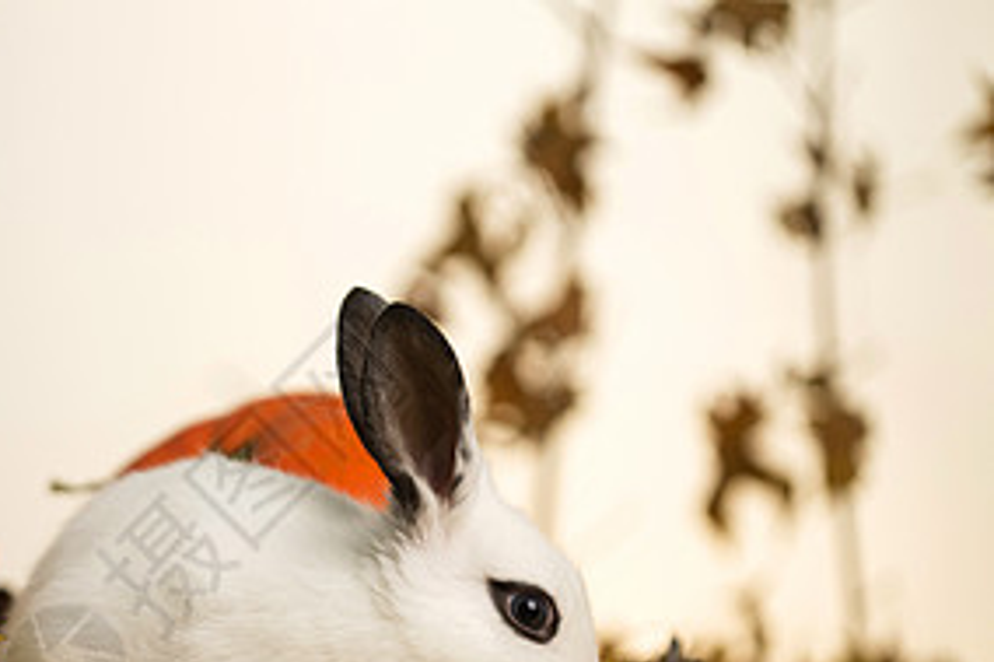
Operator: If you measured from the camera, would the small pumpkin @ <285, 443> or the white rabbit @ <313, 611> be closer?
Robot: white rabbit
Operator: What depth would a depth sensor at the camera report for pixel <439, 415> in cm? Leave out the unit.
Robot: 82.0
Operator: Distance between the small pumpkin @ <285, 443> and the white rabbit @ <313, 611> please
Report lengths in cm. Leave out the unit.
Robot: 20.8
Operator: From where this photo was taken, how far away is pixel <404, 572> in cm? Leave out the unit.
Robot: 81.5
